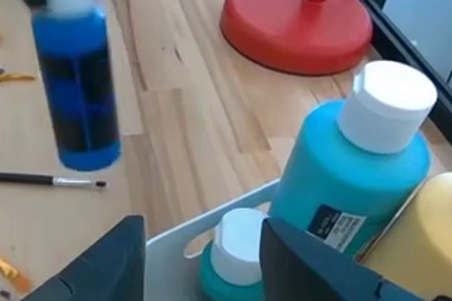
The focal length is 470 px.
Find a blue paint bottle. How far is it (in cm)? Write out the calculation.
Location: (71, 35)
Endpoints: (41, 65), (107, 57)
Apparent span = √((107 − 41)² + (65 − 57)²) = 66 px
Physical span ≈ 2.9 cm
Distance = focal length × physical span ÷ apparent span = 470 × 2.9 ÷ 66 = 20.7 cm
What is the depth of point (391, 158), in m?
0.172
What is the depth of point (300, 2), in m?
0.462
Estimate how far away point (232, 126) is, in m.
0.383
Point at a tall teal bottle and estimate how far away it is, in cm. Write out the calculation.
Location: (358, 167)
Endpoints: (305, 122), (419, 182)
Apparent span = √((419 − 305)² + (182 − 122)²) = 129 px
Physical span ≈ 4.7 cm
Distance = focal length × physical span ÷ apparent span = 470 × 4.7 ÷ 129 = 17.1 cm
